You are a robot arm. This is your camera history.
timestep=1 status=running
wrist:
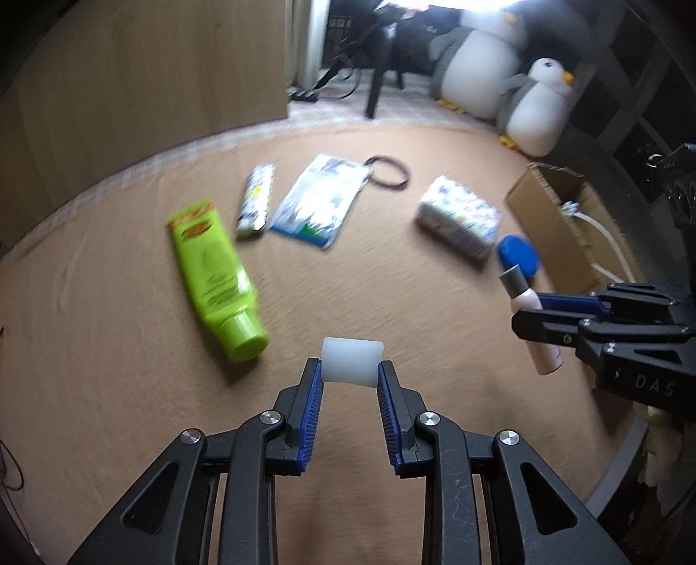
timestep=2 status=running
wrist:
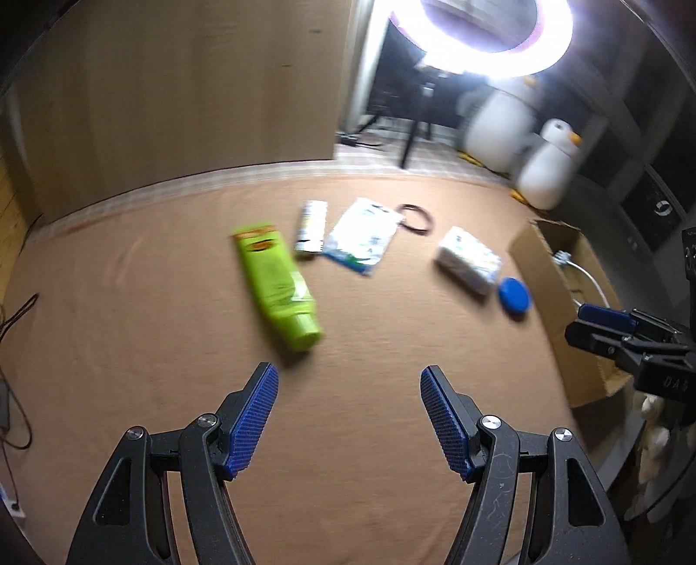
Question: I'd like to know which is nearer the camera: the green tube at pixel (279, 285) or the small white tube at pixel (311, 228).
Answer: green tube

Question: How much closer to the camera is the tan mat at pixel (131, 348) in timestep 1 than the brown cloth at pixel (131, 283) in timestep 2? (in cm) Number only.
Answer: 6.6

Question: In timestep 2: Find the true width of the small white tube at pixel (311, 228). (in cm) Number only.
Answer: 3.0

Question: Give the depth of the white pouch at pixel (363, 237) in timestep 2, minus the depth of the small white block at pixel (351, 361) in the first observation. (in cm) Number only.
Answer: 17.6

